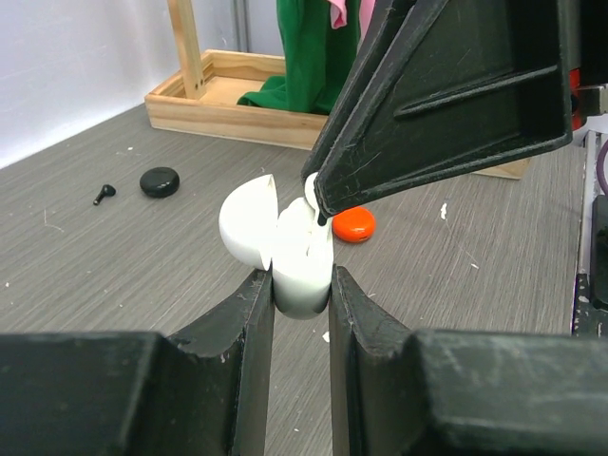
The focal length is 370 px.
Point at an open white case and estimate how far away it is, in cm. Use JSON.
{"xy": [285, 249], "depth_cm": 12.3}
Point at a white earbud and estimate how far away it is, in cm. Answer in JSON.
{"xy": [310, 187], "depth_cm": 13.1}
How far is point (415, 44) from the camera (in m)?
0.11
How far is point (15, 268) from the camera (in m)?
0.38
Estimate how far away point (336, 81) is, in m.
0.61
